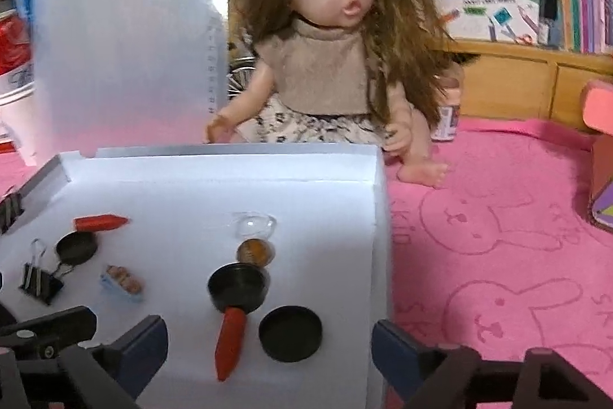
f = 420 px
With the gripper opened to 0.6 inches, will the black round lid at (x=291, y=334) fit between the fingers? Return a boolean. False
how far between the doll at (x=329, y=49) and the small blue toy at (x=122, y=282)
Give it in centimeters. 24.2 centimeters
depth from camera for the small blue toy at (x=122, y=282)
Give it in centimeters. 25.1 centimeters
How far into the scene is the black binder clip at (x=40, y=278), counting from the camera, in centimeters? 25.2 centimeters
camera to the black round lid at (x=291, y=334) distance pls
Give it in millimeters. 215 millimeters
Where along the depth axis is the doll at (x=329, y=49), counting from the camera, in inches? 12.9 inches
